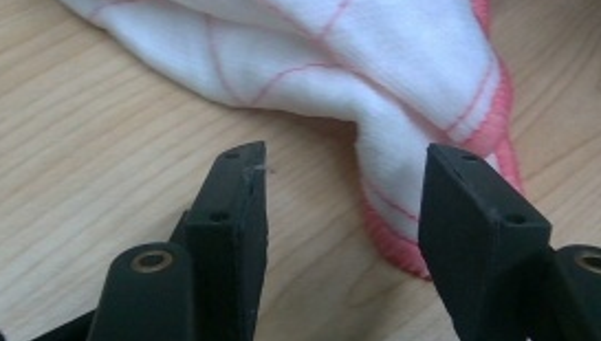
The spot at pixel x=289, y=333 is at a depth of 4 in.
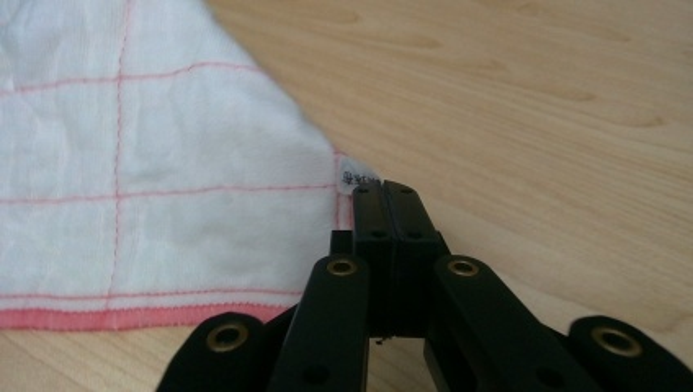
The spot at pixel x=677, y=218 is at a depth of 6 in.
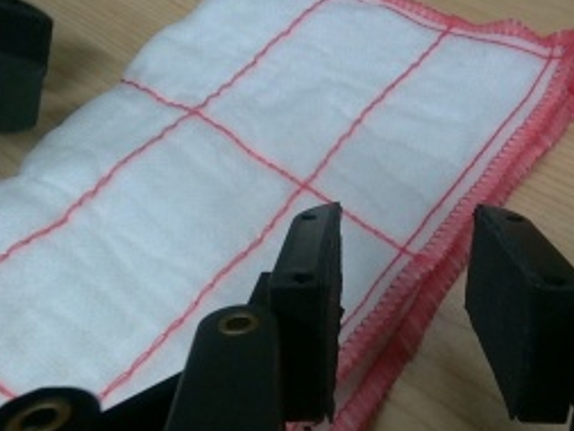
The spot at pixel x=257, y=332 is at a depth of 3 in.
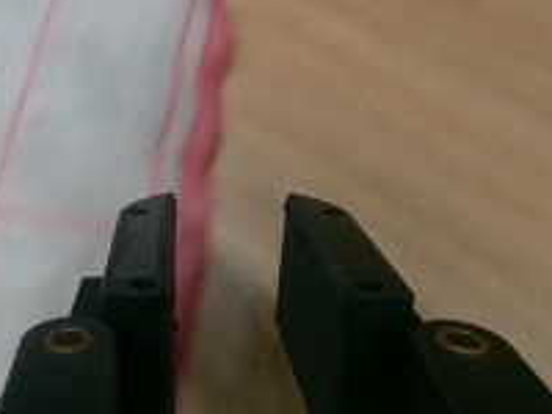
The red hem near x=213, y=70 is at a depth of 6 in.
